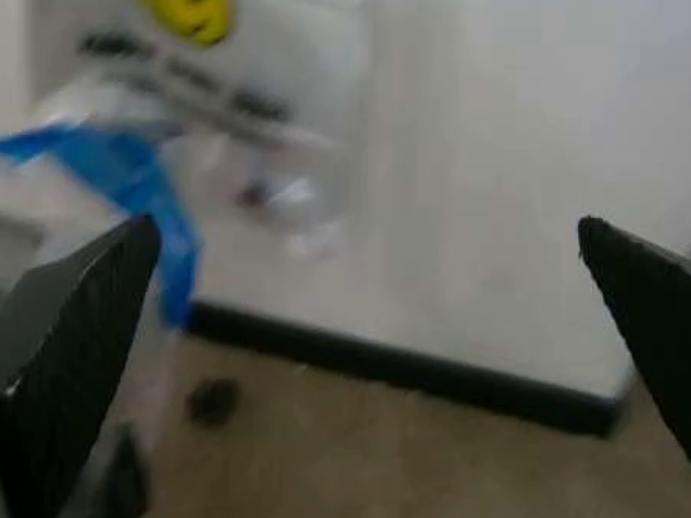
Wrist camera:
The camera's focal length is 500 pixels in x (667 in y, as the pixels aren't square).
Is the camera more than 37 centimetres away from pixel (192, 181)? yes
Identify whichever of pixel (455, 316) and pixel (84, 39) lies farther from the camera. pixel (455, 316)
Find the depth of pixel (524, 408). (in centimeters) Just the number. 64.4
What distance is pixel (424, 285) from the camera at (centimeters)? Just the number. 57.3
